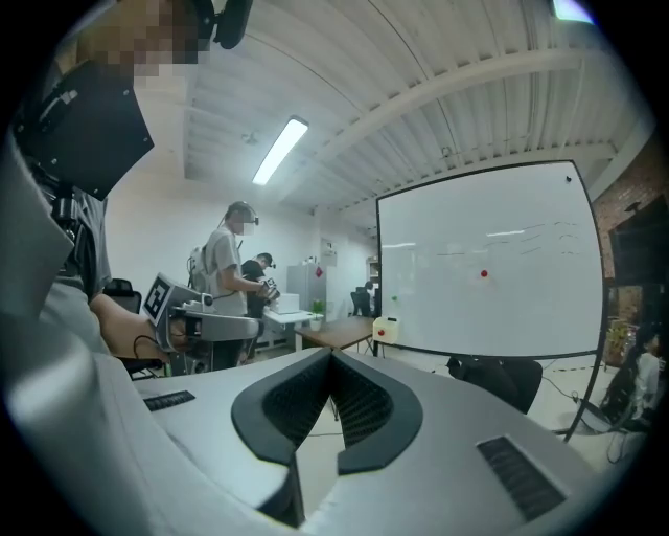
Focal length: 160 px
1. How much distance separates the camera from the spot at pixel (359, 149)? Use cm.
206.3 centimeters
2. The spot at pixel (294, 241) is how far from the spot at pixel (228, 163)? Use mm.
2039 millimeters
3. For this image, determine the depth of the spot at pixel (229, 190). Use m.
2.612 meters
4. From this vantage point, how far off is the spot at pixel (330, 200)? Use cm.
369.5 centimeters
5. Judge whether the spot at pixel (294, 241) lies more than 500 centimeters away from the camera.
no
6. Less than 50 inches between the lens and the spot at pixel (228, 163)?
no
